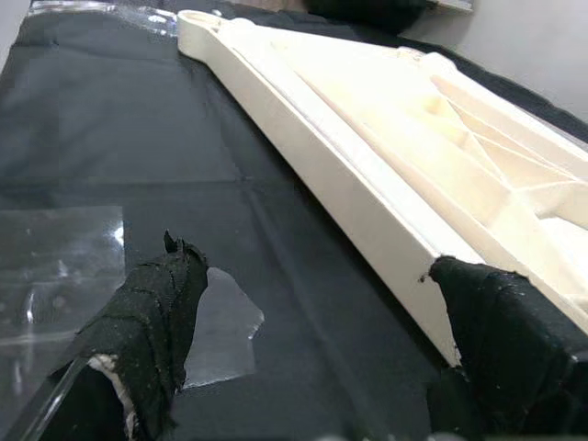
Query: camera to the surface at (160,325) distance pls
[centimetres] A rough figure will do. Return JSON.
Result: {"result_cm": 7}
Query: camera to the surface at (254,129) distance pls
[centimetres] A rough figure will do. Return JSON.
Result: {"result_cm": 29}
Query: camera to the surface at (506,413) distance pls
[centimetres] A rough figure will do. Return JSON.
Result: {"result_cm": 7}
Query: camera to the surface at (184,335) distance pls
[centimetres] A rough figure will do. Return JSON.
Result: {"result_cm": 8}
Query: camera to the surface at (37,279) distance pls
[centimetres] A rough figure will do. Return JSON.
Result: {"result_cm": 15}
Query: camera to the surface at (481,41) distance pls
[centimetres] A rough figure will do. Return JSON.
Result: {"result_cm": 83}
